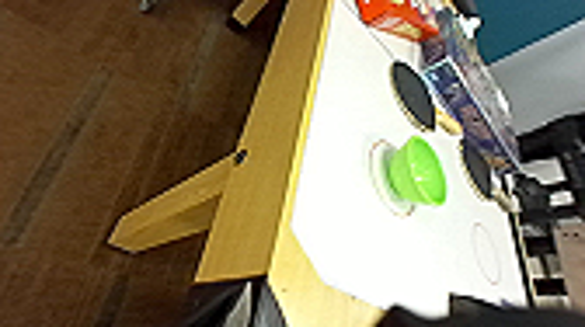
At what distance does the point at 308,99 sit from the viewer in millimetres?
384

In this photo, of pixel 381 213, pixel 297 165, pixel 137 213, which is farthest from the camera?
pixel 137 213

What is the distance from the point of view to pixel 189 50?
1.31m

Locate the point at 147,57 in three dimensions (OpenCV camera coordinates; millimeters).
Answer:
(-536, -396, 1173)

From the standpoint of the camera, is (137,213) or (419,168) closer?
(419,168)

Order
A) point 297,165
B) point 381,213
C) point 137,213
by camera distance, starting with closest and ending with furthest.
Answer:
point 297,165 < point 381,213 < point 137,213

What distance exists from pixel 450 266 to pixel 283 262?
0.41 metres

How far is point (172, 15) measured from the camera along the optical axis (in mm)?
1307

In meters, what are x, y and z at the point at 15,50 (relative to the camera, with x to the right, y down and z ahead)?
(-0.794, -0.326, 0.906)

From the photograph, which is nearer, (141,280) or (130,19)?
(141,280)

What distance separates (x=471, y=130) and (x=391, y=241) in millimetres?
519

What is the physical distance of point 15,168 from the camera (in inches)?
32.15

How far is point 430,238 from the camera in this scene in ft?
1.74

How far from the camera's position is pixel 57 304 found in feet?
2.56

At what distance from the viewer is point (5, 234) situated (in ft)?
2.50

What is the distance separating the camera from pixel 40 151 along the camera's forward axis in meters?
0.86

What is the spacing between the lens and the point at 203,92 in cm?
128.0

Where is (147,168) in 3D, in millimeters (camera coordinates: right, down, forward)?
(-475, 17, 1039)

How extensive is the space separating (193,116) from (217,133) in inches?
4.47

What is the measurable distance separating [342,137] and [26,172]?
0.86 m

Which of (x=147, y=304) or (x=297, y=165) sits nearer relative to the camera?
(x=297, y=165)

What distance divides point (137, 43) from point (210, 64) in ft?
0.95

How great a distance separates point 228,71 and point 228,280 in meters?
1.25
